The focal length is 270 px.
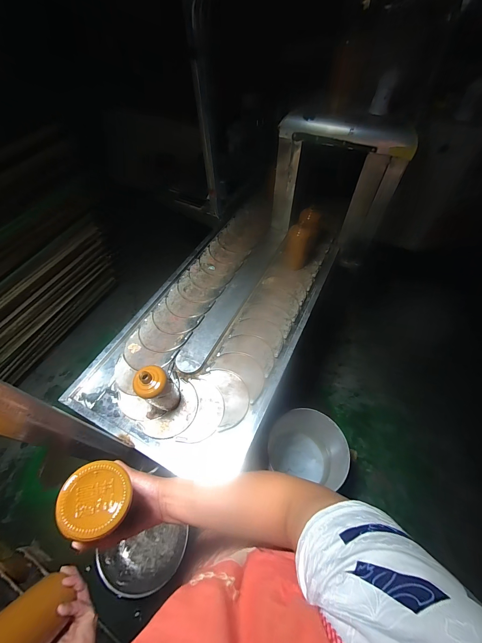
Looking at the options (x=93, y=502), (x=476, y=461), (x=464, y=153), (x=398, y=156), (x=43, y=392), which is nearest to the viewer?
(x=93, y=502)

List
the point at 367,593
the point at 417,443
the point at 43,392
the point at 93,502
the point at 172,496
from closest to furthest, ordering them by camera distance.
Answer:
1. the point at 367,593
2. the point at 93,502
3. the point at 172,496
4. the point at 417,443
5. the point at 43,392

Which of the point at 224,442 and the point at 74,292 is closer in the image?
the point at 224,442

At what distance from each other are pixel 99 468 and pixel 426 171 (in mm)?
1457

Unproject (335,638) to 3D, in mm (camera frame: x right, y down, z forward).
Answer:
(58, 194, 166)

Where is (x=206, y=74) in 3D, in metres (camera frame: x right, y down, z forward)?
(-0.120, -0.856, 0.942)

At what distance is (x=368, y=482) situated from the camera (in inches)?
48.87

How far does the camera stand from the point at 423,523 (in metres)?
1.218

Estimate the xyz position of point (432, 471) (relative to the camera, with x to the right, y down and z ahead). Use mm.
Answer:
(915, 714, 1296)

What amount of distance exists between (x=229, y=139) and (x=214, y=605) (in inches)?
85.25

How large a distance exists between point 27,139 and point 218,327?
1309 mm

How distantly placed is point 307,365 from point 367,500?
2.216 feet

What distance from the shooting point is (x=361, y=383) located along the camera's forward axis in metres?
1.529

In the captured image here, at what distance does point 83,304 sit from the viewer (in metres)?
1.716

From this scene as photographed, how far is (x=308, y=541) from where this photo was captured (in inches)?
9.93

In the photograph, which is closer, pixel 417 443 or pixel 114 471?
pixel 114 471

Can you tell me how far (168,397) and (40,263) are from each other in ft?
3.858

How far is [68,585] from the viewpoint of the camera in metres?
0.456

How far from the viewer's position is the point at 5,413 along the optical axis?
1.202 feet

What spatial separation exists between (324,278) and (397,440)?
100.3 cm

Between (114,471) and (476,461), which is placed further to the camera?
(476,461)

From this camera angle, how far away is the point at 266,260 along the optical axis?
1111 millimetres

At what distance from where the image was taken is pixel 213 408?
2.550 ft
